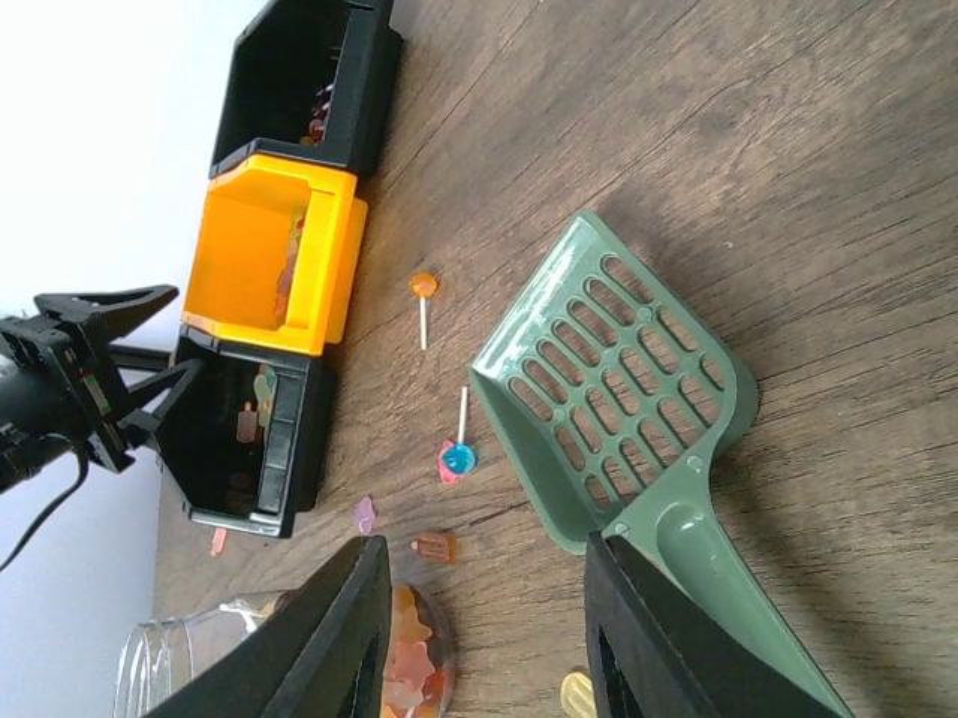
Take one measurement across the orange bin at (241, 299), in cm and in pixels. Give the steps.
True size: about 12.1 cm
Edge pixels: (258, 345), (294, 161)
Size in the image = sqrt((294 - 258)^2 + (345 - 161)^2) = 187 px
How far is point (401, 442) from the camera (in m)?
0.334
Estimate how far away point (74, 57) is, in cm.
48.3
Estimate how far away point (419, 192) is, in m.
0.360
